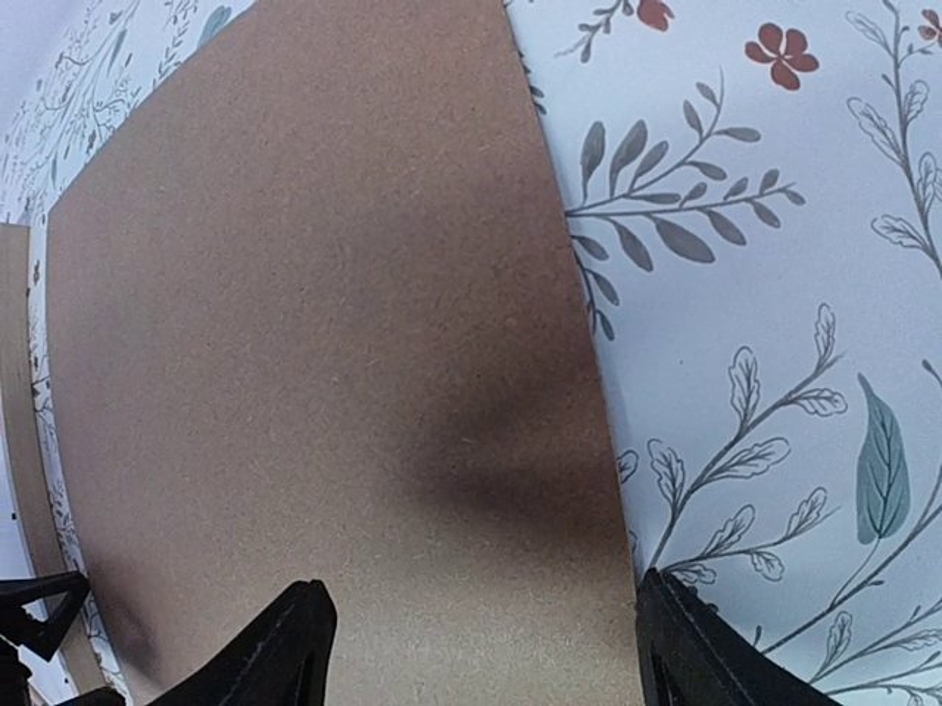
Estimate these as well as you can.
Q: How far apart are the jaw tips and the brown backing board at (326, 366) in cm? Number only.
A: 7.3
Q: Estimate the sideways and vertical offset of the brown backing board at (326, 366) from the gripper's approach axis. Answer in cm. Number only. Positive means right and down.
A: [-4.0, -2.8]
